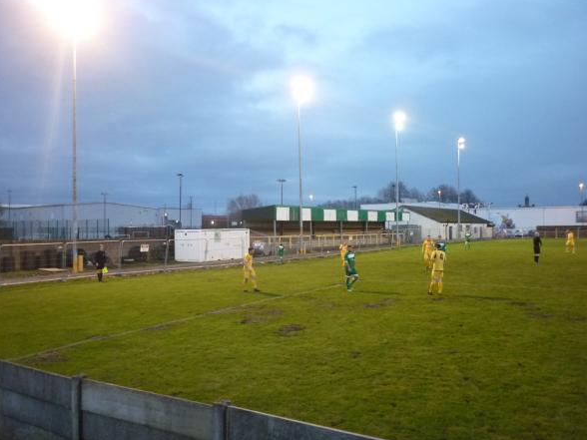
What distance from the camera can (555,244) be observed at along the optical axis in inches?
2293

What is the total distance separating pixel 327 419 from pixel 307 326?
6.24m

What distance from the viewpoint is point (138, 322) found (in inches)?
546

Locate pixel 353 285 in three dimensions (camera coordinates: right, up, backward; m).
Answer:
(2.63, -2.87, -21.12)

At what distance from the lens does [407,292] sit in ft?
61.6

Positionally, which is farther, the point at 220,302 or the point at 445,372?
the point at 220,302

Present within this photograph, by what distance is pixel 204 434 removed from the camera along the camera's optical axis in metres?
4.13

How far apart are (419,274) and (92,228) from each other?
42880mm

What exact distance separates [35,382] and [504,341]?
9.18 metres

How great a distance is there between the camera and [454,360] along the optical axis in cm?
922

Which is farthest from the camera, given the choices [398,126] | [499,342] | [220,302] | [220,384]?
[398,126]

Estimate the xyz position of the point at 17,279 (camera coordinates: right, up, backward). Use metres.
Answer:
(-14.60, -3.17, -25.70)

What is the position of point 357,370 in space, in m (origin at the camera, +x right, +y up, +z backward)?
(1.16, -2.72, -8.73)

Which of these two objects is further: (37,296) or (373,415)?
(37,296)

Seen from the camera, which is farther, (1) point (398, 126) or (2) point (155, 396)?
(1) point (398, 126)

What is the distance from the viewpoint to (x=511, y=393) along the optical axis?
742 centimetres

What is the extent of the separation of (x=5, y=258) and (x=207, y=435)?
30.3m

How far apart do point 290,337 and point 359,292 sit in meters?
8.03

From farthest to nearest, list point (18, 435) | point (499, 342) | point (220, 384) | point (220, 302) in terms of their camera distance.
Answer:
1. point (220, 302)
2. point (499, 342)
3. point (220, 384)
4. point (18, 435)

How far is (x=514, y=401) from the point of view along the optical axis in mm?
7094

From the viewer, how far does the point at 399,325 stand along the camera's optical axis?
1253 centimetres

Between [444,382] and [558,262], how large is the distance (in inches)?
1111

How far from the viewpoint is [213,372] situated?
8774mm
